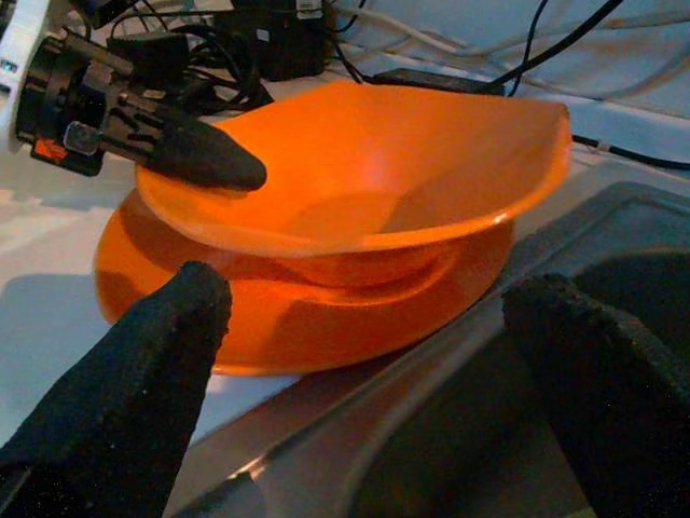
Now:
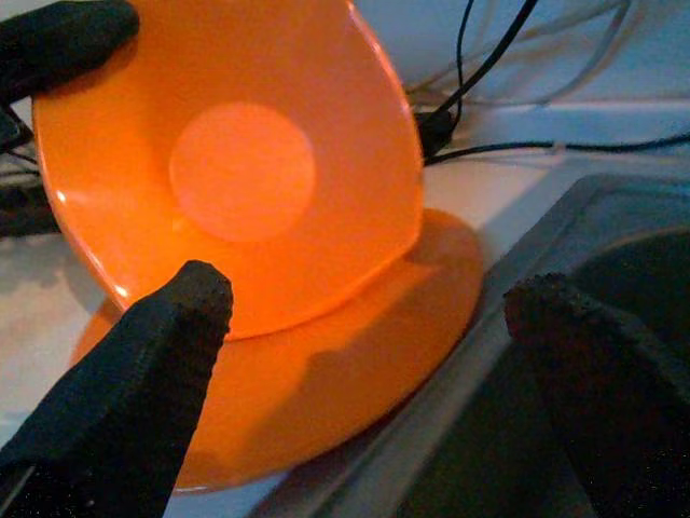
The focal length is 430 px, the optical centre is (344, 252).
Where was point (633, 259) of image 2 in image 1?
[648, 268]
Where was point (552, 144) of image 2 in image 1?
[597, 143]
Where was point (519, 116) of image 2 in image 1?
[572, 107]
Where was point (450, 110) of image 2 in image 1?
[505, 84]
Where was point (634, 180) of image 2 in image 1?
[668, 197]
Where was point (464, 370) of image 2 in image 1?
[475, 326]
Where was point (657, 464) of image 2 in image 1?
on the gripper
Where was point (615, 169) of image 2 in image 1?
[651, 182]
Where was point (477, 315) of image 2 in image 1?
[495, 282]
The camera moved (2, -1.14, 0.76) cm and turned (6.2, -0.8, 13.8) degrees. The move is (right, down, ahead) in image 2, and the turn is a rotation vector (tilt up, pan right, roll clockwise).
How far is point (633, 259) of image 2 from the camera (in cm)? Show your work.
Same point in image 1: (648, 268)
Lens distortion: small
With the camera's turn undone = (648, 268) rotated by (-6.2, 0.8, -13.8) degrees = (658, 240)
Parallax in x = 658 - 633 = 25 px
Pixels from centre = 658 - 344 = 314 px
Depth = (focal length * move right - pixels from centre * move ahead) / parallax = (430 * 2 - 314 * 0.76) / 25 = (860 - 238.64) / 25 = 621.36 / 25 = 24.9 cm
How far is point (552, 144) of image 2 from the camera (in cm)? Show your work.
Same point in image 1: (597, 143)
Lens distortion: small
With the camera's turn undone = (597, 143) rotated by (-6.2, 0.8, -13.8) degrees = (571, 134)
Parallax in x = 571 - 552 = 19 px
Pixels from centre = 571 - 344 = 227 px
Depth = (focal length * move right - pixels from centre * move ahead) / parallax = (430 * 2 - 227 * 0.76) / 19 = (860 - 172.52) / 19 = 687.48 / 19 = 36.2 cm
